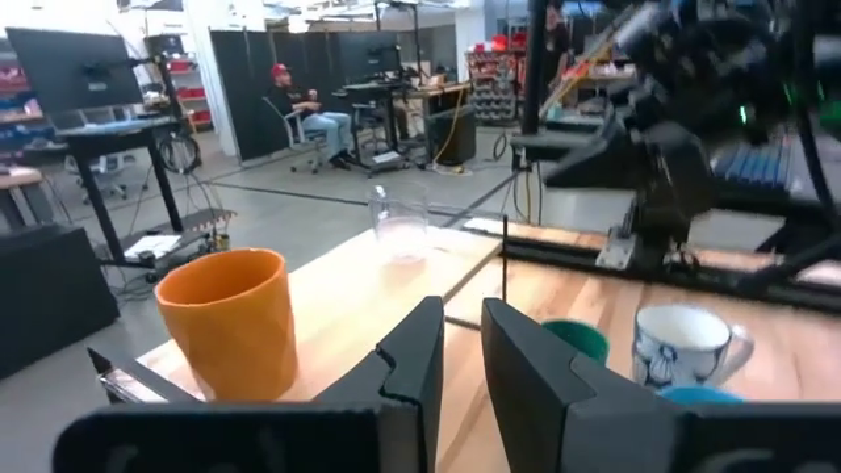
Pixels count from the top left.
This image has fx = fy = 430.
Query: Would a coin placed midway between the green cup and the orange mug at [200, 313] be on the right of the orange mug at [200, 313] in the photo?
Result: yes
Query: If this photo were flipped horizontally, which side of the green cup would the orange mug at [200, 313] appear on, left or right?
Result: right
Query: Suppose the green cup and the orange mug at [200, 313] were aligned directly in front of the lens, one behind the other. Which would be hidden, the orange mug at [200, 313] or the green cup?
Result: the green cup
Query: To slide the blue mug at [685, 339] away from the centre of the photo, which side of it should you push on, left or right?
Result: left
Query: Between the blue mug at [685, 339] and the image centre, which has the smaller pixel x-coordinate, the centre or the object?
Result: the centre
Query: Would it be correct to say the blue mug at [685, 339] sits farther from the lens than the orange mug at [200, 313]?
Result: yes
